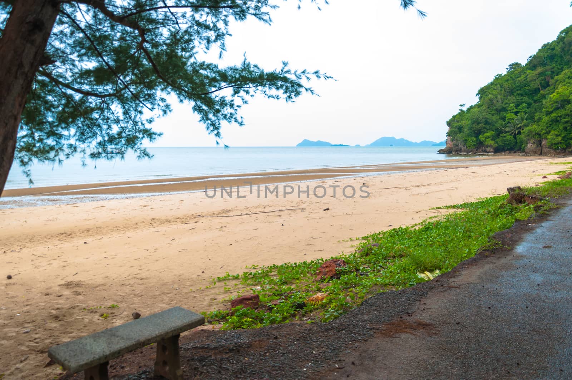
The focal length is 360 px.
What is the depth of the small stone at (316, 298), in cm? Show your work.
Endpoints: (309, 302), (327, 293)
True size ~ 23.4 cm
Apparent size = sqrt((327 - 309)**2 + (302 - 293)**2) = 20 px
Depth = focal length * true size / apparent size = 360 * 23.4 / 20 = 421.2 cm
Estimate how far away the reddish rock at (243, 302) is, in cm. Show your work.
Endpoints: (231, 302), (259, 302)
True size ~ 34.6 cm
Apparent size = 259 - 231 = 28 px
Depth = focal length * true size / apparent size = 360 * 34.6 / 28 = 444.9 cm
